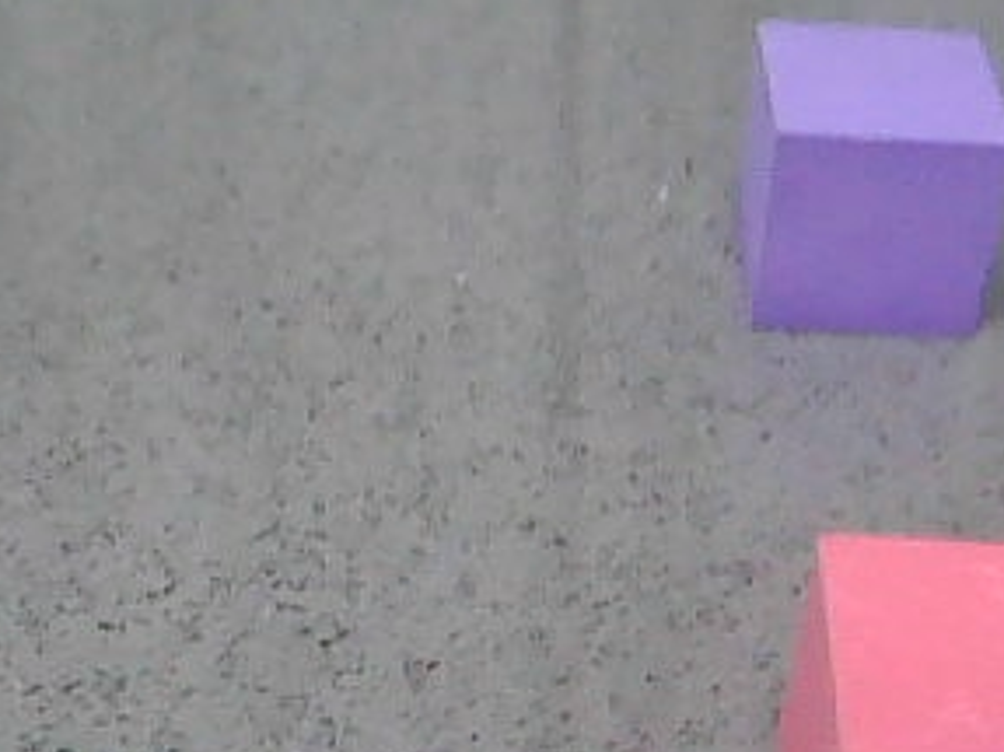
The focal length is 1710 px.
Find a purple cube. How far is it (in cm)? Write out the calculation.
Location: (879, 152)
Opposite edges: (868, 330), (888, 30)
Apparent size = √((888 - 868)² + (330 - 30)²) = 301 px
Actual size ≈ 8.0 cm
Distance = focal length · actual size / apparent size = 1710 · 8.0 / 301 = 45.4 cm
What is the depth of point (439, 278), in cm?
46.1
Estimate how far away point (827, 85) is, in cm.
43.7
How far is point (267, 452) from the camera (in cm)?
40.3
